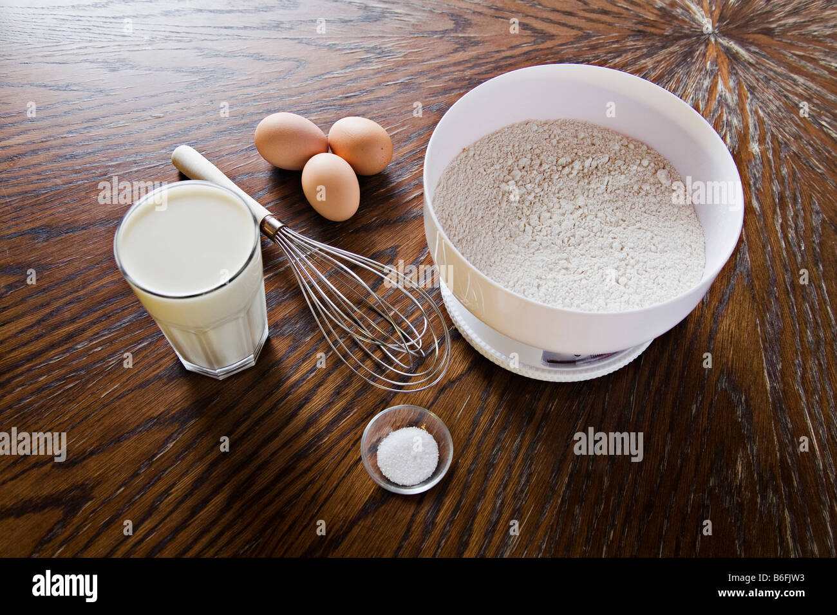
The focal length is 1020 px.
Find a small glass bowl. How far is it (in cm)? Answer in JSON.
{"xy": [398, 422], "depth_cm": 72.3}
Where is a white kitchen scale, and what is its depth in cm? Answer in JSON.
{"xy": [532, 354], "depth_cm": 73.3}
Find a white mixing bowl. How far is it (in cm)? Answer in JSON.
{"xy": [630, 119], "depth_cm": 78.2}
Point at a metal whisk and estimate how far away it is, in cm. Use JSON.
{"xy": [352, 298], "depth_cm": 77.2}
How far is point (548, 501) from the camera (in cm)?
70.3
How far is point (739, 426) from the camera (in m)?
0.733
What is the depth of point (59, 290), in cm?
75.8
